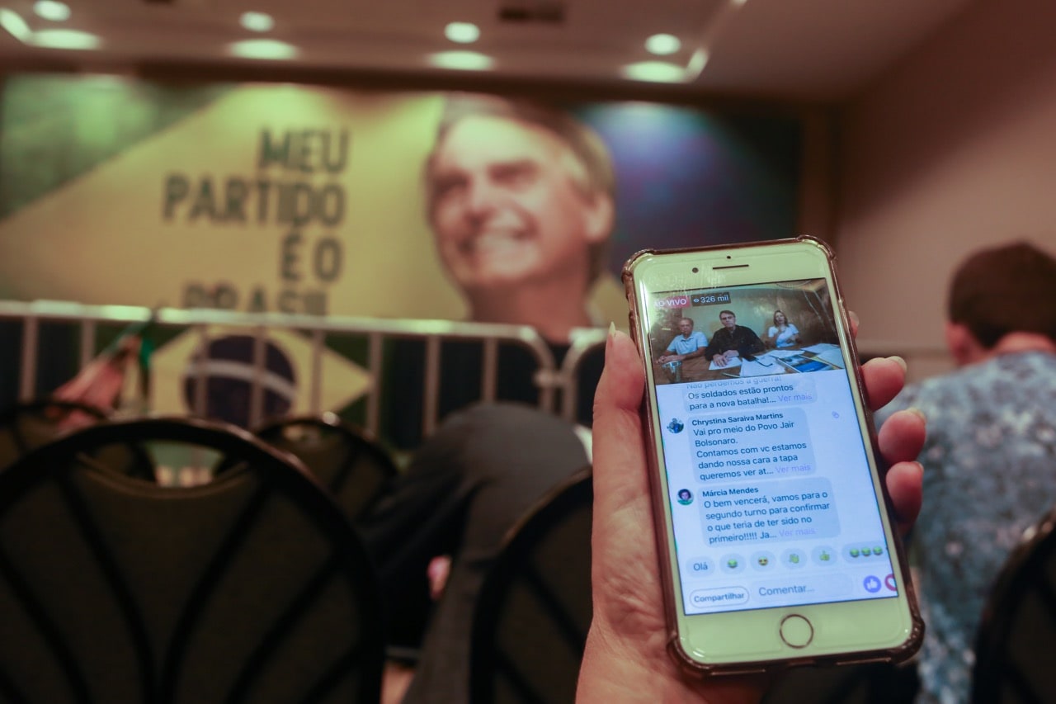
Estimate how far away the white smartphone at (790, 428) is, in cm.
56.4
